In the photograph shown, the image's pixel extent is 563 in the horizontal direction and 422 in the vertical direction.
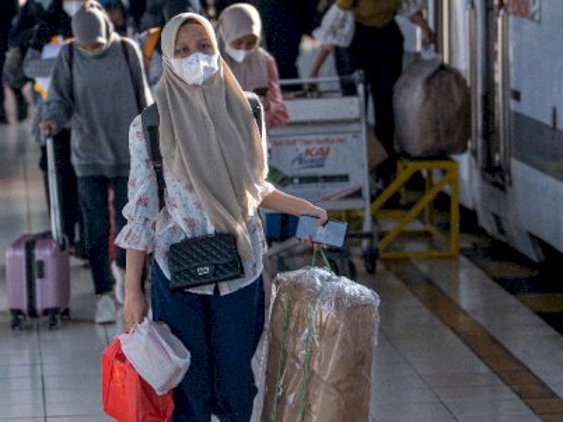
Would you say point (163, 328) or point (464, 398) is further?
point (464, 398)

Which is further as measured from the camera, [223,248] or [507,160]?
[507,160]

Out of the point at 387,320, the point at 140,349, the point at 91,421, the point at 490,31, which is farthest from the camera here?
the point at 490,31

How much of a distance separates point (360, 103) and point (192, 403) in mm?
8314

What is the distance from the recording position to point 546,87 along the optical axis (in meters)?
19.5

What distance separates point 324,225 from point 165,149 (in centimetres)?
56

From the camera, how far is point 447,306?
19.1 meters

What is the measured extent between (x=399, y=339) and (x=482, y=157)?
14.7 feet

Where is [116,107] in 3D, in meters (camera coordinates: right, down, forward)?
(-0.79, -0.50, 18.13)

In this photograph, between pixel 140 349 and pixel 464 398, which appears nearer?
pixel 140 349

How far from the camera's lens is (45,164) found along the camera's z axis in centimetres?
2326

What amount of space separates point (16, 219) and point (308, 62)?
20871 millimetres

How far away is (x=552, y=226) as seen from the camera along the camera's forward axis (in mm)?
19272

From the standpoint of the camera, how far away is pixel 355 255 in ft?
71.3

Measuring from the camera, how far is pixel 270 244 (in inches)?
829

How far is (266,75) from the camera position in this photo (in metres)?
18.2

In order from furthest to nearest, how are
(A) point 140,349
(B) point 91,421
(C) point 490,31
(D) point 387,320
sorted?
(C) point 490,31
(D) point 387,320
(B) point 91,421
(A) point 140,349

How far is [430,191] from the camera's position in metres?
21.5

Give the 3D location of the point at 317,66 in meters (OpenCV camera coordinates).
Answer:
(0.23, -0.91, 23.92)

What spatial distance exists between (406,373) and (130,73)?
2588 millimetres

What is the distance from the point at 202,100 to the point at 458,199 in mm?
10718

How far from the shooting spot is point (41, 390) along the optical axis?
15.9m

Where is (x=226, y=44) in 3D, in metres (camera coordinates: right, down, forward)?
(-0.27, -0.80, 18.16)
